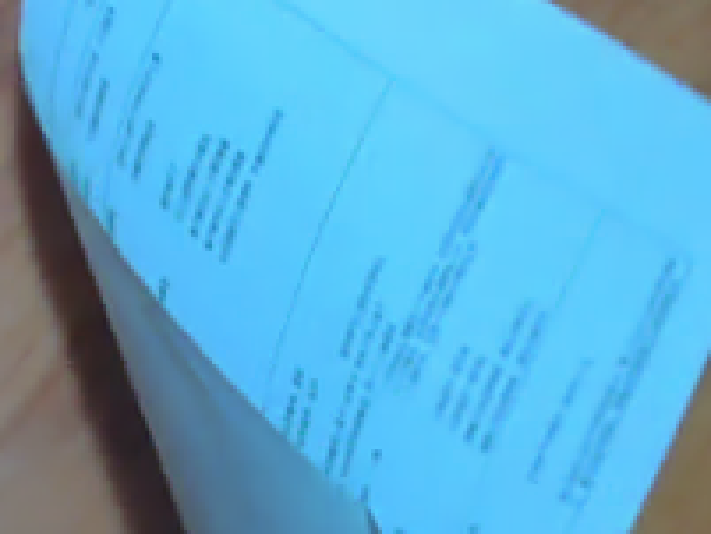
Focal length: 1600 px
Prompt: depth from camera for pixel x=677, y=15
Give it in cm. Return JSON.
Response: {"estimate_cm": 45.9}

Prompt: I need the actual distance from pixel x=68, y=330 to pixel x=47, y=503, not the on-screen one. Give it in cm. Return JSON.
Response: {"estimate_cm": 4.2}

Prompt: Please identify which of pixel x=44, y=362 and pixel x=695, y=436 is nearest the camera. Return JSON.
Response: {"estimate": "pixel x=44, y=362"}

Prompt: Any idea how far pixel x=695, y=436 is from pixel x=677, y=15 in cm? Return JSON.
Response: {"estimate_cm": 11.5}

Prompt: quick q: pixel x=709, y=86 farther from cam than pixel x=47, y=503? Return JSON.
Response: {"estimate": true}

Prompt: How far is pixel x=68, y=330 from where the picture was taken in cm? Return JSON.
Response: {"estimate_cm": 38.3}

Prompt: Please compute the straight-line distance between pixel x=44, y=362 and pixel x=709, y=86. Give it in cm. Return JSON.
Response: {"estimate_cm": 20.2}

